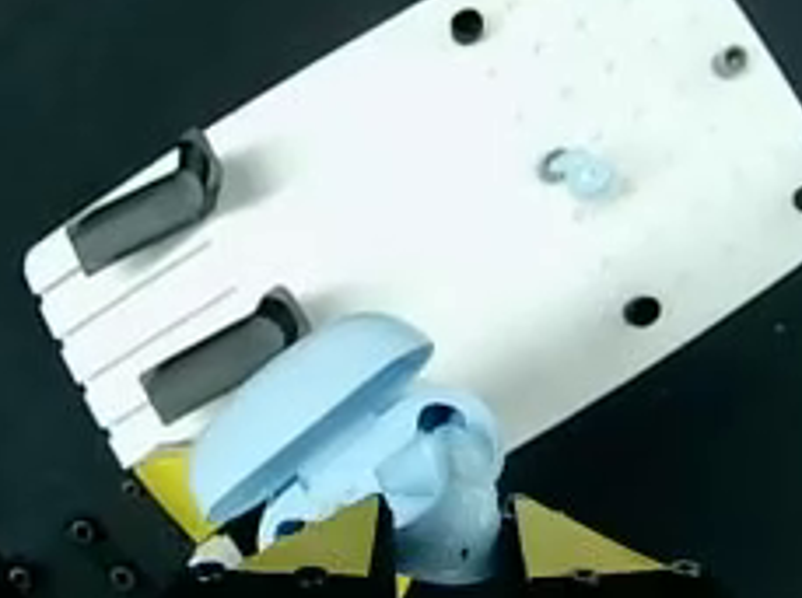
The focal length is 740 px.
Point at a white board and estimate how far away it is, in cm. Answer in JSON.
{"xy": [390, 187], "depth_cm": 26.5}
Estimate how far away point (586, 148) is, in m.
0.27
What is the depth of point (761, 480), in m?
0.26
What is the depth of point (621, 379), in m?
0.26
